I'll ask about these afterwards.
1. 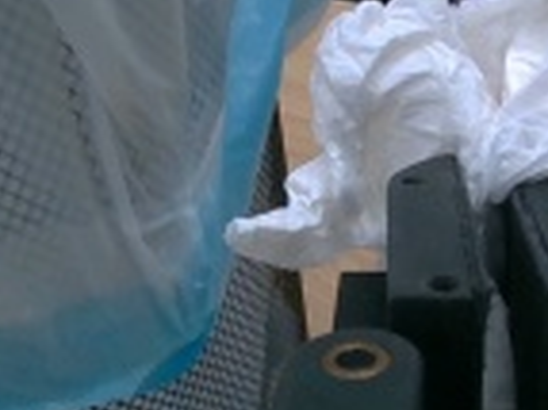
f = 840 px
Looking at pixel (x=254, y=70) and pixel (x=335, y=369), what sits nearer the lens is pixel (x=335, y=369).
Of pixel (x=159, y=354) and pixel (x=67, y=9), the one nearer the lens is pixel (x=67, y=9).
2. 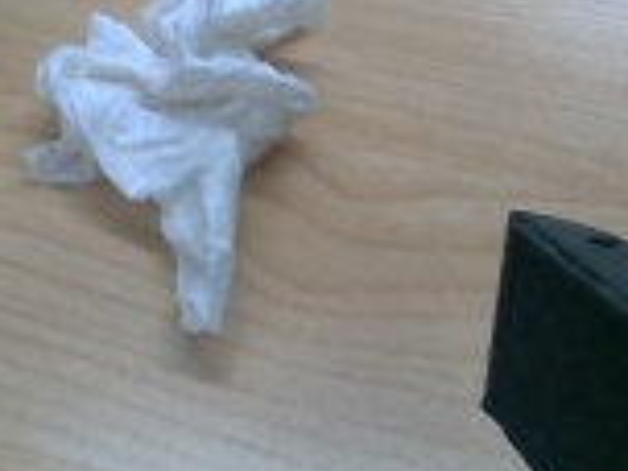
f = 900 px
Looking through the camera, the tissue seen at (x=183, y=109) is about 18.8 centimetres away.
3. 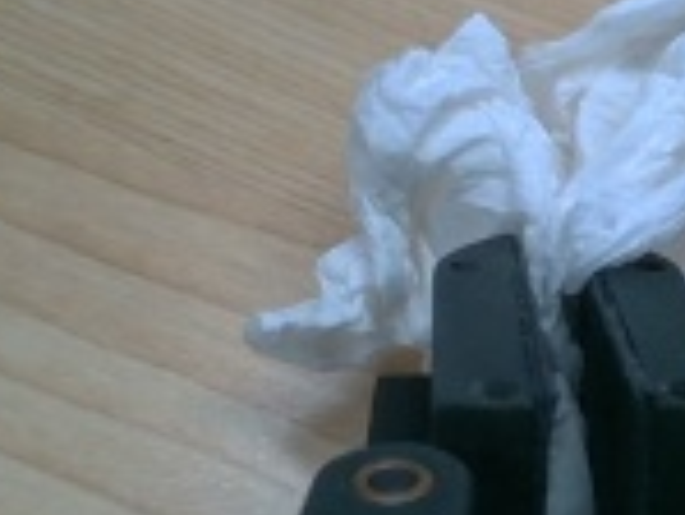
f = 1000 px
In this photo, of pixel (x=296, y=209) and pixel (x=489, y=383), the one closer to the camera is pixel (x=489, y=383).
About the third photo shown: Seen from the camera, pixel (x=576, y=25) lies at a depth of 15.0 centimetres.
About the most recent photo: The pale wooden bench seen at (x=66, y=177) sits 14.4 centimetres from the camera.
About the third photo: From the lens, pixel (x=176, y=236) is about 13.7 centimetres away.
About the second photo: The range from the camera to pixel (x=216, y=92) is 18.3 centimetres.
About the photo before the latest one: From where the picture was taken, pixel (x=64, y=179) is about 19.6 centimetres away.
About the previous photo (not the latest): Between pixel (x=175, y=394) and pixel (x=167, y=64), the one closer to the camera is pixel (x=175, y=394).
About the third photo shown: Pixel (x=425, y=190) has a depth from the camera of 10.4 centimetres.
